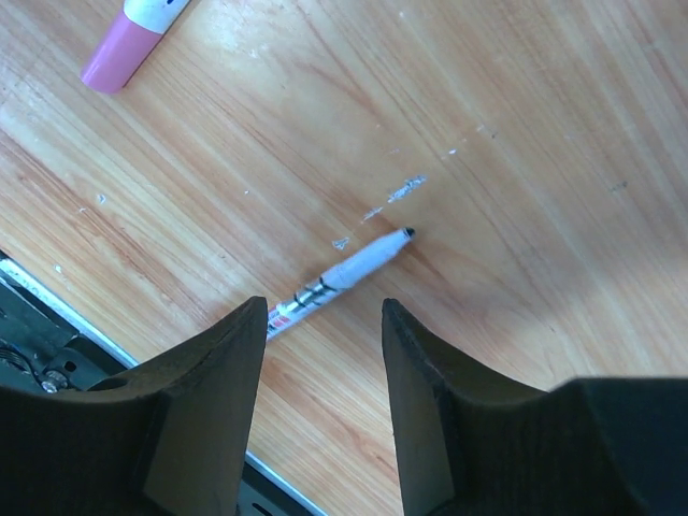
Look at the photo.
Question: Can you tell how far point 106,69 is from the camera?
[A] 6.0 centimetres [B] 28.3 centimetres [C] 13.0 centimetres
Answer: [C] 13.0 centimetres

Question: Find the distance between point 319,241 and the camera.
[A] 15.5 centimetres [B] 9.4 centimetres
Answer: [A] 15.5 centimetres

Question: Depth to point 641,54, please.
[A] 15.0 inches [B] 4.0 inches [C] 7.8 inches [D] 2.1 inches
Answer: [B] 4.0 inches

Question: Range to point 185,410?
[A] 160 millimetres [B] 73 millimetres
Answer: [B] 73 millimetres

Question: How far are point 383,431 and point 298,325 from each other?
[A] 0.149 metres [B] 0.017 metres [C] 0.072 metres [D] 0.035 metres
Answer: [C] 0.072 metres

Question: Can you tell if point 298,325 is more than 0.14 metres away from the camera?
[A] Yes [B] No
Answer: [A] Yes

